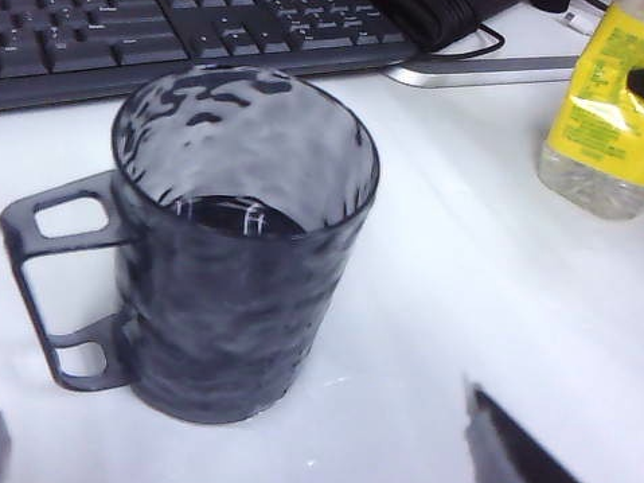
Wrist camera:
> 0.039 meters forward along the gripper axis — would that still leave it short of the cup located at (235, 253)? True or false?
True
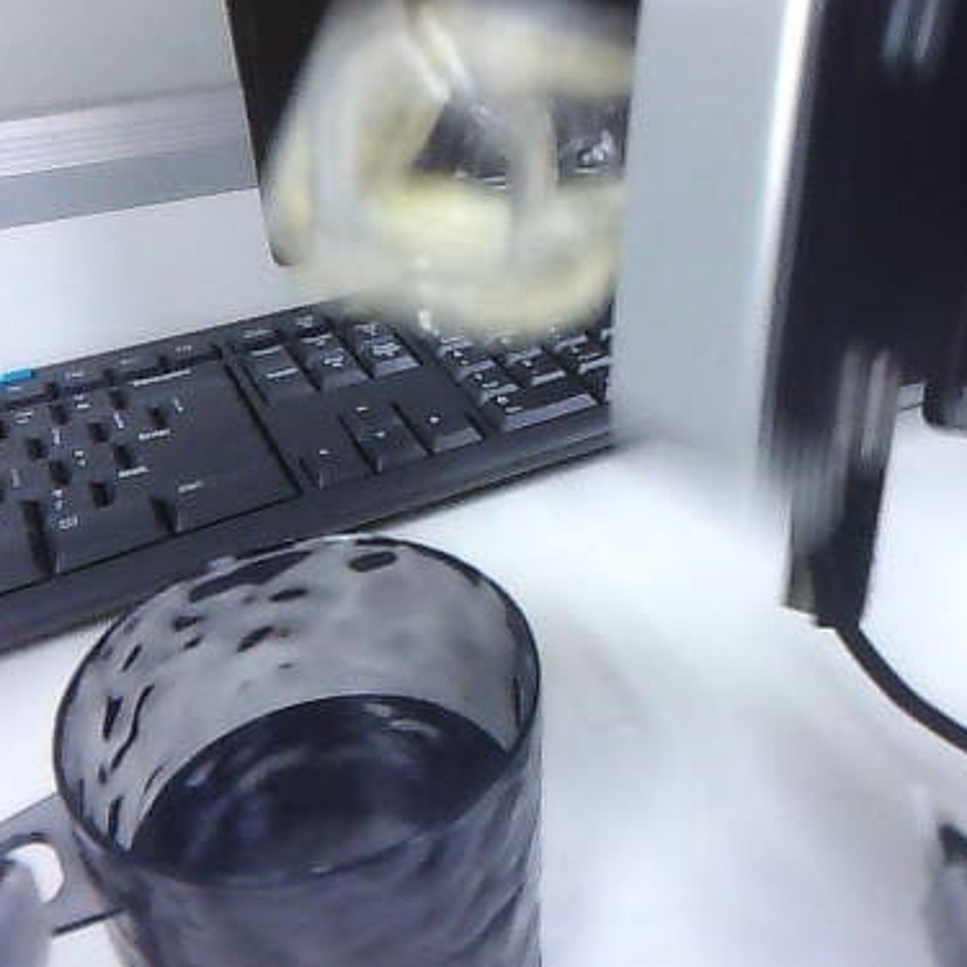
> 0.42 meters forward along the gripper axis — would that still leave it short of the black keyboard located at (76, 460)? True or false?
False
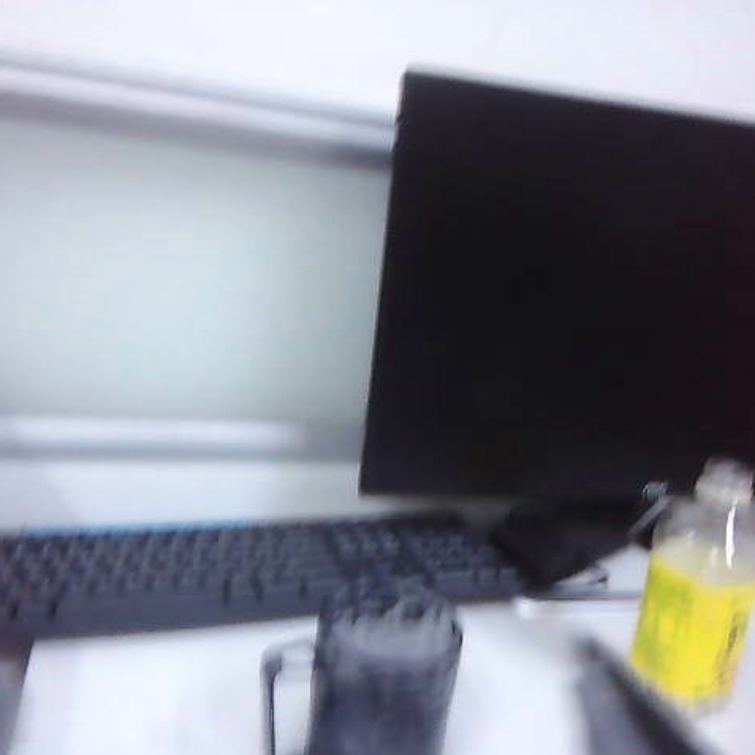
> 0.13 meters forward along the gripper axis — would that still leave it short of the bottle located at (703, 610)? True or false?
True
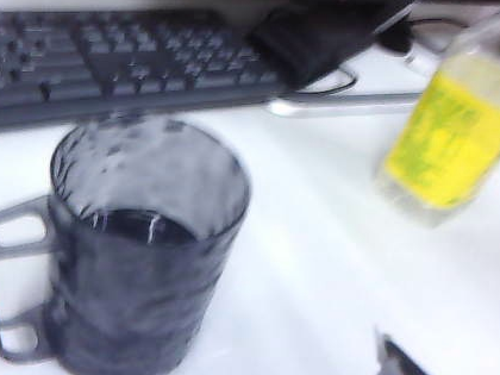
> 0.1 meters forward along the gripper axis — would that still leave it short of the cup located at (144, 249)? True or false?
False
